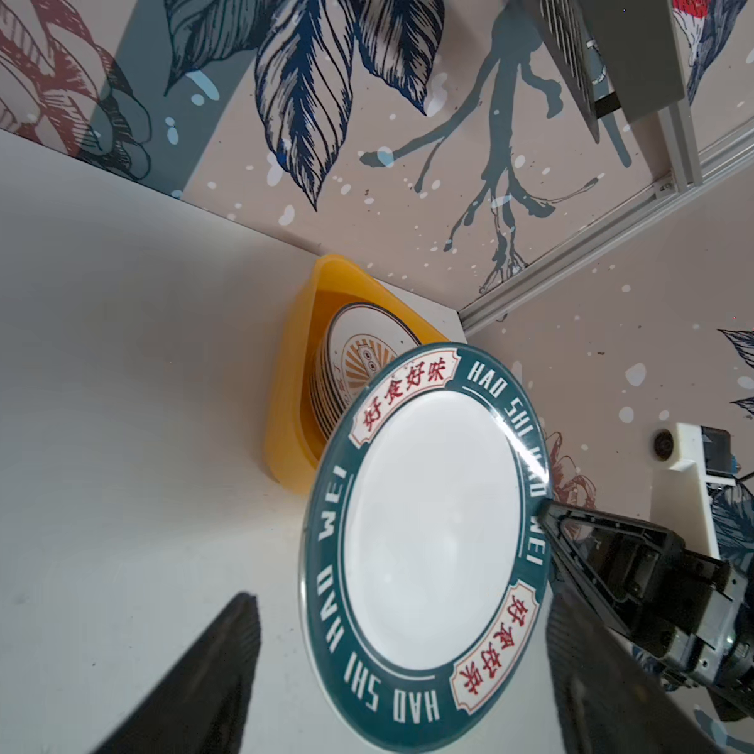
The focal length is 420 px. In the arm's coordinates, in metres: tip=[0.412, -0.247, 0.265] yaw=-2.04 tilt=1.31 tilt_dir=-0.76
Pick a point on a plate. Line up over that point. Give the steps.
Plate: pixel (423, 548)
Spot straight below the gripper: (50, 706)
Offset right in the picture ≈ 0.096 m
Offset up in the picture ≈ 0.056 m
Picture right, in the arm's axes = (cos(yaw), sin(yaw)) = (cos(-2.04), sin(-2.04)) = (-0.452, -0.892)
Picture up, in the arm's axes = (-sin(yaw), cos(yaw)) = (0.892, -0.452)
Move = offset right × picture right + offset up × picture up = 0.096 × (-0.452, -0.892) + 0.056 × (0.892, -0.452) = (0.007, -0.111) m
Goal = tip + move = (0.412, -0.247) + (0.007, -0.111) = (0.419, -0.358) m
Length of the move = √(0.007² + (-0.111)²) = 0.111 m
Lined up already (within 0.02 m)? 0.111 ≥ 0.02, so no
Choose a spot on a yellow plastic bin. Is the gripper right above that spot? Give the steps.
Yellow plastic bin: pixel (338, 284)
Spot straight below the gripper: (50, 706)
Offset right in the picture ≈ 0.099 m
Offset up in the picture ≈ 0.356 m
Picture right, in the arm's axes = (cos(yaw), sin(yaw)) = (cos(-2.04), sin(-2.04)) = (-0.452, -0.892)
Picture up, in the arm's axes = (-sin(yaw), cos(yaw)) = (0.892, -0.452)
Move = offset right × picture right + offset up × picture up = 0.099 × (-0.452, -0.892) + 0.356 × (0.892, -0.452) = (0.273, -0.249) m
Goal = tip + move = (0.412, -0.247) + (0.273, -0.249) = (0.685, -0.496) m
Length of the move = √(0.273² + (-0.249)²) = 0.369 m
Lined up (within 0.02 m)? 0.369 ≥ 0.02, so no
